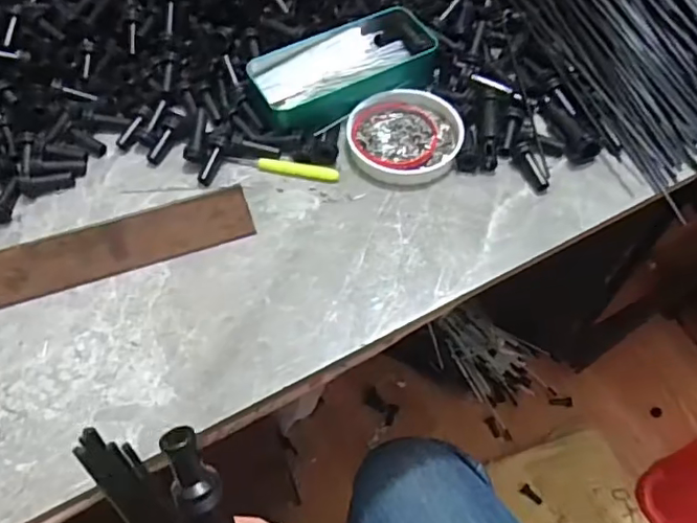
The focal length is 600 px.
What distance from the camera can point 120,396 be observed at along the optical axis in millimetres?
374

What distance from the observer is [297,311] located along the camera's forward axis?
40.6cm

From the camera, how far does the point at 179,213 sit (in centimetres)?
42.2

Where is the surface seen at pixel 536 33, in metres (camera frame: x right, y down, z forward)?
(0.166, -0.201, 0.533)

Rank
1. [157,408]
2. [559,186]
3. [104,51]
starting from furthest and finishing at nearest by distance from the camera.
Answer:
[104,51] > [559,186] > [157,408]

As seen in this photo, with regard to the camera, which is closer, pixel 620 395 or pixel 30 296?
pixel 30 296

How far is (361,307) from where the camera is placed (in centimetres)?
40.6

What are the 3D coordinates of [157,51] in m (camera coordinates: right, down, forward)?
(-0.169, -0.186, 0.533)

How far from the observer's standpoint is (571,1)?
0.548m

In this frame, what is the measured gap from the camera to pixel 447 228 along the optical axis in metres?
0.442

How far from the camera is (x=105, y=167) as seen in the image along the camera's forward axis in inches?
18.94

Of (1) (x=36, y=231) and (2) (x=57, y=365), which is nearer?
(2) (x=57, y=365)

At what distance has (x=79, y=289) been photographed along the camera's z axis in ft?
1.376

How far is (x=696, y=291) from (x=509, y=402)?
457 mm

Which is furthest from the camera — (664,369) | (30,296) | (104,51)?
(664,369)

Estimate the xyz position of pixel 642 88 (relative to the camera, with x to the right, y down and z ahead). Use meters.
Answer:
(0.250, -0.147, 0.512)

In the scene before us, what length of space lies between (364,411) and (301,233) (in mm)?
848

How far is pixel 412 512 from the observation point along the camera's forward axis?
1.669 ft

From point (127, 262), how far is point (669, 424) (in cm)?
116.9

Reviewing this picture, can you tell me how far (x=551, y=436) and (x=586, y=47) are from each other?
83.0 cm

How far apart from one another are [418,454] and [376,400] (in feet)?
2.236

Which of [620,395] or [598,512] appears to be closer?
[598,512]

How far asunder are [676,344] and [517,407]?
0.427 m
